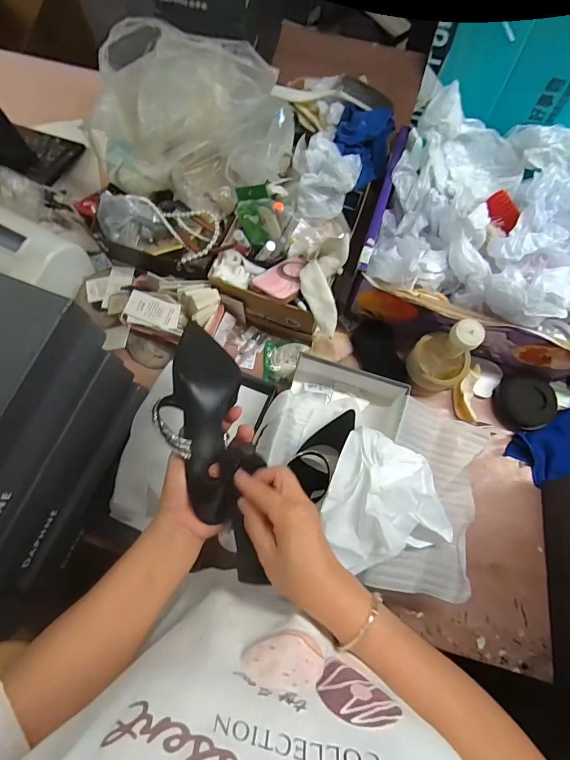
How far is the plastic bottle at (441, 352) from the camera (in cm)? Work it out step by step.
Edge pixels: (406, 368), (485, 334)
Actual size ≈ 12.7 cm
Size in pixels = √((485 - 406)² + (368 - 334)²) = 86 px
Focal length ≈ 380 px
Distance from the camera = focal length × actual size / size in pixels = 380 × 12.7 / 86 = 56.1 cm
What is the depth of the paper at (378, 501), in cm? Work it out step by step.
Edge pixels: (352, 431), (396, 556)
Actual size ≈ 17.4 cm
Size in pixels = √((396 - 352)² + (556 - 431)²) = 133 px
Distance from the camera = focal length × actual size / size in pixels = 380 × 17.4 / 133 = 49.7 cm
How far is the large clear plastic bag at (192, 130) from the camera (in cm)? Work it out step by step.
Edge pixels: (91, 118), (293, 118)
Actual size ≈ 32.8 cm
Size in pixels = 293 - 91 = 202 px
Distance from the camera = focal length × actual size / size in pixels = 380 × 32.8 / 202 = 61.7 cm
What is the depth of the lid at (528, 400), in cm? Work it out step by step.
Edge pixels: (491, 403), (557, 403)
Actual size ≈ 11.1 cm
Size in pixels = 557 - 491 = 66 px
Distance from the camera = focal length × actual size / size in pixels = 380 × 11.1 / 66 = 63.9 cm
